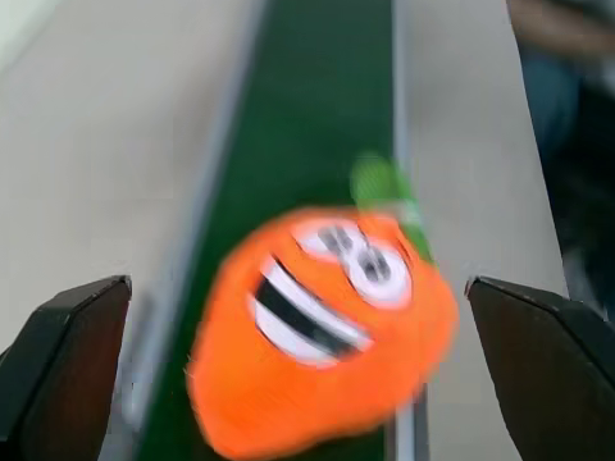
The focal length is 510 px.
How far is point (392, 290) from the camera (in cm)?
13.2
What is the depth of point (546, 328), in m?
0.077
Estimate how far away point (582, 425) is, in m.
0.069
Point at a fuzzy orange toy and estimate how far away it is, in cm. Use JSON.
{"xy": [327, 327], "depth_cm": 12.6}
